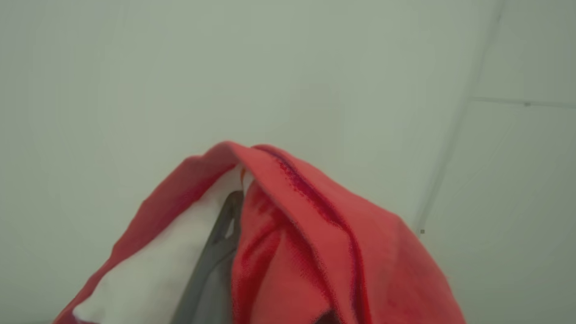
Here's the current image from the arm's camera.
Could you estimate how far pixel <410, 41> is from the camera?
The camera is separated from pixel <410, 41> by 77.4 centimetres.
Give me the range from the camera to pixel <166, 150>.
From where the picture was taken, pixel <166, 150> is about 60.7 centimetres away.
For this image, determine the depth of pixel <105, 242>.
From the lens, pixel <105, 242> is about 60.0 centimetres away.
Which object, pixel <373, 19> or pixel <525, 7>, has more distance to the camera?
When pixel <373, 19> and pixel <525, 7> are compared by camera distance, the farther is pixel <525, 7>.
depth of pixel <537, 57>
From the lens, pixel <537, 57> is about 86.6 centimetres away.
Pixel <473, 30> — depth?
Pixel <473, 30> sits 86.7 centimetres from the camera.
